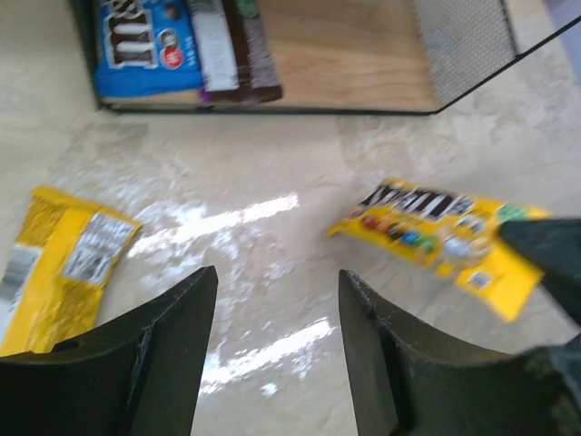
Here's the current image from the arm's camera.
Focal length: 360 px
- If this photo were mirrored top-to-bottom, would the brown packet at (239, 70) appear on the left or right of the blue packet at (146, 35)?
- Right
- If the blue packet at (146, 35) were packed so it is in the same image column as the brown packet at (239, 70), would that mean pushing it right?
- Yes
